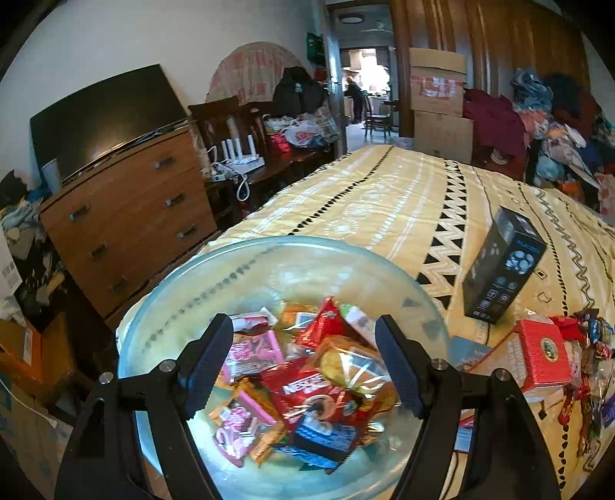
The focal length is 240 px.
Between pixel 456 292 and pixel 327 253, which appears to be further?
pixel 456 292

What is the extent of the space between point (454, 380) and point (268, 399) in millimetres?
224

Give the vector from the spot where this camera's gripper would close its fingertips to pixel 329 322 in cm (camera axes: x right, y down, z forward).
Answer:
(3.0, 5.0, 16.2)

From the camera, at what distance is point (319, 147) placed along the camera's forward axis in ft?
5.537

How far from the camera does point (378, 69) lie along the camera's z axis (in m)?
3.619

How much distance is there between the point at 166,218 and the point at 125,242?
229 millimetres

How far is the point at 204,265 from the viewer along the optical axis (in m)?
0.314

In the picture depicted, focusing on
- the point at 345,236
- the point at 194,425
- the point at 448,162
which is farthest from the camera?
the point at 448,162

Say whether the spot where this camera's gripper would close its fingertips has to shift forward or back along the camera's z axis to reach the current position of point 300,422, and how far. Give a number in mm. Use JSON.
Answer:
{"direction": "forward", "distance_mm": 43}

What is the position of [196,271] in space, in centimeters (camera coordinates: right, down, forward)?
(-15.4, 2.2, 30.5)

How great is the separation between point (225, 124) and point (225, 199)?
55.2 centimetres

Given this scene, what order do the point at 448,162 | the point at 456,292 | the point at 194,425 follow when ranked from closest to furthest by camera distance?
the point at 194,425 < the point at 456,292 < the point at 448,162

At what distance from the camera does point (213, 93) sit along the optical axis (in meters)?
1.242

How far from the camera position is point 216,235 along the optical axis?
1.218 metres

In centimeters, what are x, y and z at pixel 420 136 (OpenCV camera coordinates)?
(78.6, -82.7, 135.3)

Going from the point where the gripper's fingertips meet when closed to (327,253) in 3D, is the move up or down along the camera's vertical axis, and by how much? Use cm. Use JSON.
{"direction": "up", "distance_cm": 3.8}

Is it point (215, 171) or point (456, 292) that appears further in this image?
point (215, 171)

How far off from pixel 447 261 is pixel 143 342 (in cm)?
56.0

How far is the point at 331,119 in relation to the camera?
1852 mm

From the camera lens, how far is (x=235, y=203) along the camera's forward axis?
4.361 ft

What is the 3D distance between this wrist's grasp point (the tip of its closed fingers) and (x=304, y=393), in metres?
0.141

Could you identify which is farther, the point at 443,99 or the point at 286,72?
the point at 286,72

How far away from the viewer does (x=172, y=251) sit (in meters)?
1.002

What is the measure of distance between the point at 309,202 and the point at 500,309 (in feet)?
1.826

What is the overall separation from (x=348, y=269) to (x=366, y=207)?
0.347m

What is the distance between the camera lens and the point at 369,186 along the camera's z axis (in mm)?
743

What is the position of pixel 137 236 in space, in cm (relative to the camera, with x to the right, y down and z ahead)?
(-72.6, -8.5, 82.2)
